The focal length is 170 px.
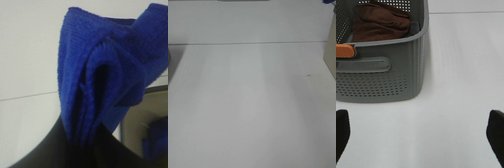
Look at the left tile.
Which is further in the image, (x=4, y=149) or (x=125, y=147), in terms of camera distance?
(x=4, y=149)

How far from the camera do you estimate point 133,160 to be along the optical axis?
0.067 m

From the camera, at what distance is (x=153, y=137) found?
0.379 m

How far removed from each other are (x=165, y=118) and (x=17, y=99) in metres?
0.498

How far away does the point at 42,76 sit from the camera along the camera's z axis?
637 mm

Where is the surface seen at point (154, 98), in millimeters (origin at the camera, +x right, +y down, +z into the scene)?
(150, 30, 388)

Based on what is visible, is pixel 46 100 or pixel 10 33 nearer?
pixel 46 100

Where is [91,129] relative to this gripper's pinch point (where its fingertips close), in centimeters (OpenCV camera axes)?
(1.0, -0.4, -2.9)

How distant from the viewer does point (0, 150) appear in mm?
594

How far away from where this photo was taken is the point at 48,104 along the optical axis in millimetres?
584

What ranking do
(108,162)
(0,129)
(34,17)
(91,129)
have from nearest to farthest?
(108,162), (91,129), (0,129), (34,17)

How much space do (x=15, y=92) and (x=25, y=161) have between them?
0.645 meters

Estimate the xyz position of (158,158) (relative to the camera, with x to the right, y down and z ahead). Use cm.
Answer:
(14.1, 14.2, 35.0)

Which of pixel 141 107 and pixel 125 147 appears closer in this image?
pixel 125 147

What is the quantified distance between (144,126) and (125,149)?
0.340 m

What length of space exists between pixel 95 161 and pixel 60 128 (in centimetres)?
2.6

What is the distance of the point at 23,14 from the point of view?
82.6 cm

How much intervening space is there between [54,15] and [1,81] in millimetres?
354

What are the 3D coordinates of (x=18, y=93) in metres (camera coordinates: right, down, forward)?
(-0.249, 0.035, 0.656)

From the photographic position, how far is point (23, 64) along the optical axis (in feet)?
2.303

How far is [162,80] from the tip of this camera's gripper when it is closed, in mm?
400

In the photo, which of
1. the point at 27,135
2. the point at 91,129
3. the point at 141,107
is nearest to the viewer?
the point at 91,129

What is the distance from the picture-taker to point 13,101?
0.653 metres

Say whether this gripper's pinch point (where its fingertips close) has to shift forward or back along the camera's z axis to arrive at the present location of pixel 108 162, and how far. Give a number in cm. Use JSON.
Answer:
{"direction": "back", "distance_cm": 5.7}

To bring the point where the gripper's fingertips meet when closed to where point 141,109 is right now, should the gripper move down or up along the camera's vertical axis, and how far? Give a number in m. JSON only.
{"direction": "down", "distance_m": 0.028}

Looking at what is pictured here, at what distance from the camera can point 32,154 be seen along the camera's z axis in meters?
0.070

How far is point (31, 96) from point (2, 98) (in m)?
0.138
